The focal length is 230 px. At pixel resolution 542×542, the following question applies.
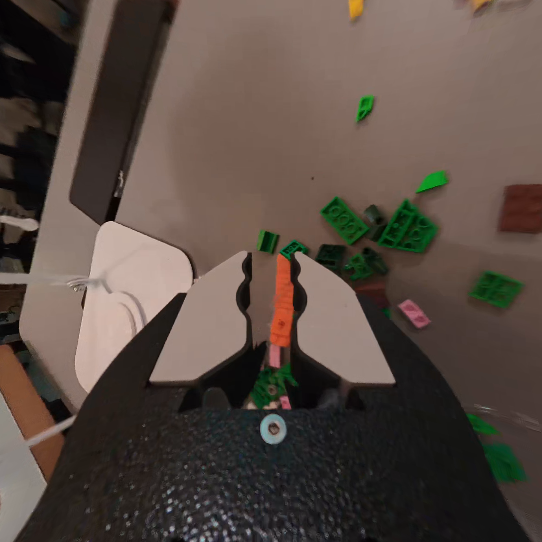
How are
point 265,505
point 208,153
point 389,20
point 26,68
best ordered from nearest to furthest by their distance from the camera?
1. point 265,505
2. point 389,20
3. point 208,153
4. point 26,68

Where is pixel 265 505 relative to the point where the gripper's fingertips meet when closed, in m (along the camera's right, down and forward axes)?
(-0.001, 0.050, -0.104)

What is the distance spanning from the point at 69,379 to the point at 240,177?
37.7 cm

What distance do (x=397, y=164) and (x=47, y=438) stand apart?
488 mm

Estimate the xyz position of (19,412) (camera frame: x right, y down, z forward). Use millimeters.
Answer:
(-336, 189, 304)

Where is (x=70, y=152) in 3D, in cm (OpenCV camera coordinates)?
(-27.9, -16.6, 31.6)

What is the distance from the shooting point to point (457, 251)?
132 mm

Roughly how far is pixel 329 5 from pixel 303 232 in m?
0.162

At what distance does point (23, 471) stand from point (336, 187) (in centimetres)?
49.7

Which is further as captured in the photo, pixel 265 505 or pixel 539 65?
pixel 539 65

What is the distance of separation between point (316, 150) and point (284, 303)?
117mm

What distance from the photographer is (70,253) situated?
0.320m

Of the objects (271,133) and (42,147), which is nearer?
(271,133)

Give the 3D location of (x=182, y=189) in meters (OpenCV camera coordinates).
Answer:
(-0.088, -0.081, 0.227)

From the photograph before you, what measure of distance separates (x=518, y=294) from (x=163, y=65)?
35.0cm

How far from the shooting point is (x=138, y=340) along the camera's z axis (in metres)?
0.074

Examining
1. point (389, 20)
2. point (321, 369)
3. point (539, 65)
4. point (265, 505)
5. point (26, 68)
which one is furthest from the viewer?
point (26, 68)

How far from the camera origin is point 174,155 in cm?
23.1

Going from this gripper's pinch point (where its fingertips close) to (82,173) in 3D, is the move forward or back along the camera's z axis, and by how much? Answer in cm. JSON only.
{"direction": "forward", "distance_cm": 16.0}

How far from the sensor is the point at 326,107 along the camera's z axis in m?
0.164

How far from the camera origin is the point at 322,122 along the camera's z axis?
166 millimetres

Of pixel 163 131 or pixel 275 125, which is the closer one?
pixel 275 125

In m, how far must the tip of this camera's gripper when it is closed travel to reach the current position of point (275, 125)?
0.114

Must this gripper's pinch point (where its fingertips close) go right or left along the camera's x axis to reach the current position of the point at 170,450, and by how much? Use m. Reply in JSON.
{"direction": "left", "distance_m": 0.021}

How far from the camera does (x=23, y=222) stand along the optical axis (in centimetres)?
19.6

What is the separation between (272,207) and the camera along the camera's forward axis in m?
0.184

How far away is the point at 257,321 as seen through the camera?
0.192 metres
